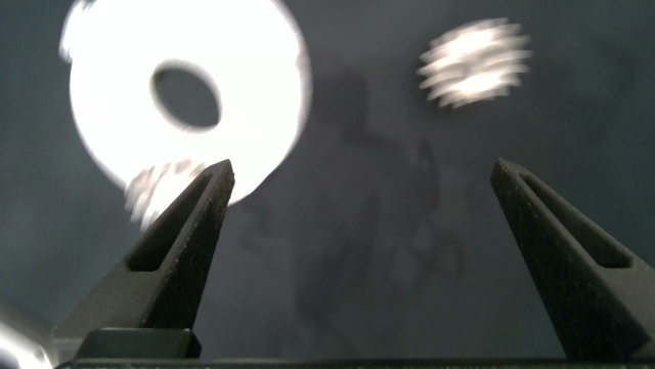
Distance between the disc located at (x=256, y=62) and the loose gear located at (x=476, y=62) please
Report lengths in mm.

130

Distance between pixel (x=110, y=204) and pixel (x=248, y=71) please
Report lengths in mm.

138

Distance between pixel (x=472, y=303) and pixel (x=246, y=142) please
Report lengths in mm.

203

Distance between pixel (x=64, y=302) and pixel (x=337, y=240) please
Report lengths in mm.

217

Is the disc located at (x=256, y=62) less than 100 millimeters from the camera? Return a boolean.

False

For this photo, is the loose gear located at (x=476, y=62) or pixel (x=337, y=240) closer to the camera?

loose gear located at (x=476, y=62)

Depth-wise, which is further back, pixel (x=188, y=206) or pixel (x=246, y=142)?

pixel (x=246, y=142)

